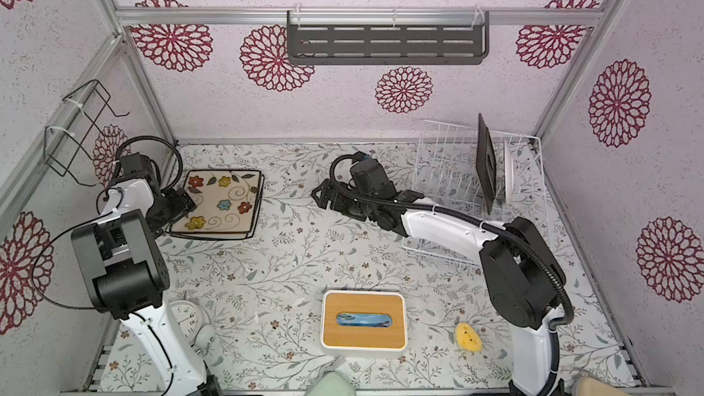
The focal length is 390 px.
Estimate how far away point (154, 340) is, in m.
0.582
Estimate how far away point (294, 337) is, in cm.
85.6
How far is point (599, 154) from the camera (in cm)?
100.8
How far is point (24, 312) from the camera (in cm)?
70.0
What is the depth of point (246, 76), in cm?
109.3
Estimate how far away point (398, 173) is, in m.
1.160
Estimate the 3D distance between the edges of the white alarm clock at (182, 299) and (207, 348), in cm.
12.0
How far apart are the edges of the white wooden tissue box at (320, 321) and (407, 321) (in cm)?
18.5
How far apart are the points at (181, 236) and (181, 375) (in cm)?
42.6
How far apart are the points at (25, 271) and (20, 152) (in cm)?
21.4
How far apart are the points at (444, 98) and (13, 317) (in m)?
1.126
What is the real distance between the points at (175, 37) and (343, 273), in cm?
73.8
